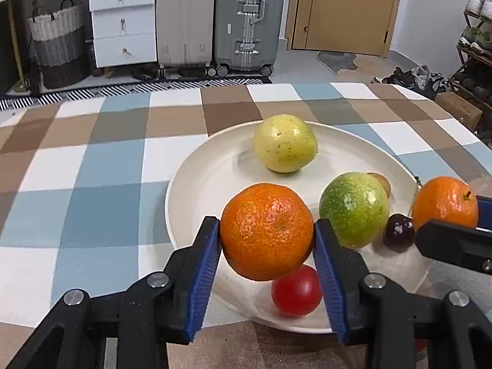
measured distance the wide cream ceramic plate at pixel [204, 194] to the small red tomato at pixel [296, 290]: 0.11 m
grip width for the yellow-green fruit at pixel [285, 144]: 0.05 m
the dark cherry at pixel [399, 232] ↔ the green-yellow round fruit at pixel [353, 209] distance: 0.05 m
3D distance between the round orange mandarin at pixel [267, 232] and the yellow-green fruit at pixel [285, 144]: 0.12 m
